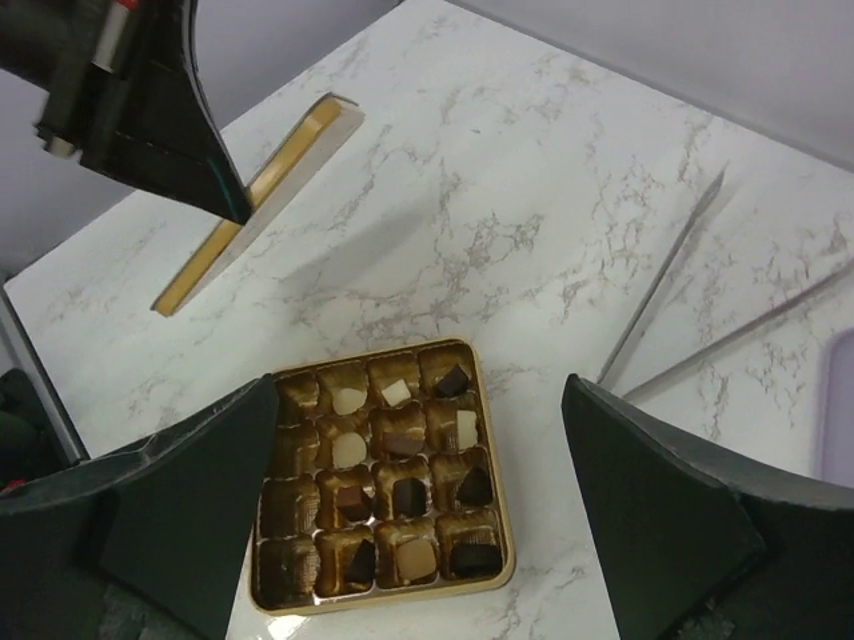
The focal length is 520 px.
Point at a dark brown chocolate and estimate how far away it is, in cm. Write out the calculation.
Position in the image: (410, 492)
Edges: (409, 479), (409, 516)
Size in pixels = 516 − 479 = 37 px
Actual size ≈ 2.6 cm
Depth = focal length × actual size / size in pixels = 520 × 2.6 / 37 = 36.5 cm
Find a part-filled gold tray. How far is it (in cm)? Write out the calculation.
Position in the image: (383, 510)
Edges: (349, 358), (387, 600)
Size in pixels = √((387 − 349)² + (600 − 358)²) = 245 px
Actual size ≈ 18.1 cm
Depth = focal length × actual size / size in pixels = 520 × 18.1 / 245 = 38.4 cm
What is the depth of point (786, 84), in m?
0.497
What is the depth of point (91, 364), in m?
0.544
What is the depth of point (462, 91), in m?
0.650
